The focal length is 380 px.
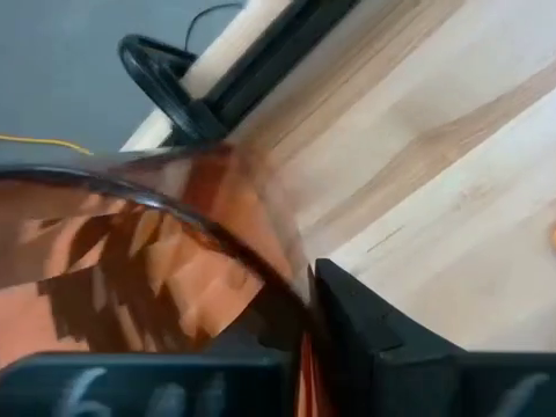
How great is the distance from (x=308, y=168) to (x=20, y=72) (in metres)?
1.58

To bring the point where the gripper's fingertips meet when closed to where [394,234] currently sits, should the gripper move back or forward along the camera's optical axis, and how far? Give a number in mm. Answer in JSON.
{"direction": "forward", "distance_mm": 98}

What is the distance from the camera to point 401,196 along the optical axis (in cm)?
20.3

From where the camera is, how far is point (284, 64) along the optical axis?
20.3cm

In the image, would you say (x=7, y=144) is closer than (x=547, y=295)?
No

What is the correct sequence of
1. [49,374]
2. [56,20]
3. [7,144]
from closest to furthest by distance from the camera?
[49,374], [56,20], [7,144]

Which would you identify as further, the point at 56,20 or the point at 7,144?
the point at 7,144

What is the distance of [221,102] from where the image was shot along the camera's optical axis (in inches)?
8.14

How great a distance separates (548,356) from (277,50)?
0.626ft

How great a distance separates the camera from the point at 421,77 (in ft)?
0.62

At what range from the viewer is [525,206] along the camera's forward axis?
18.6 cm

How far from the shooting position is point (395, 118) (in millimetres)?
196

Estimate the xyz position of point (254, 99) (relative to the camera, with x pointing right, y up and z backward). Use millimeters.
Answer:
(-13, 61, -211)

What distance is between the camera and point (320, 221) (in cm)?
21.9

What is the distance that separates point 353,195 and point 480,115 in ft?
0.24

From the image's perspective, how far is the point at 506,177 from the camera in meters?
0.19

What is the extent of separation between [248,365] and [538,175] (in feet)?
0.65

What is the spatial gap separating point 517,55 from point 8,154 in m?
1.74

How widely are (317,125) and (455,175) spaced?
0.252 feet

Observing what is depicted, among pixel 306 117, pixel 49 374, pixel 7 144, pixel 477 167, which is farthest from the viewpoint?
pixel 7 144

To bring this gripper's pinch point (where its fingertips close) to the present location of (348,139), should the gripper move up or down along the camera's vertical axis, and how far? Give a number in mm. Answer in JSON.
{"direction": "up", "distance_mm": 58}

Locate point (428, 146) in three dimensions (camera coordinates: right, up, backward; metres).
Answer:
(0.078, 0.032, -0.194)

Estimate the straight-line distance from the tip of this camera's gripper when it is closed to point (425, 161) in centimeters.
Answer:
11.8

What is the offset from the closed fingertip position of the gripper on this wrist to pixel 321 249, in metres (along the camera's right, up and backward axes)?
(0.016, -0.004, -0.112)

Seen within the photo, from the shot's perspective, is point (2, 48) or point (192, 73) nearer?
point (192, 73)

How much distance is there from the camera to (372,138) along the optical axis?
0.662 feet

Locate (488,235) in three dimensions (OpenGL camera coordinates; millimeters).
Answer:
(109, -14, -193)
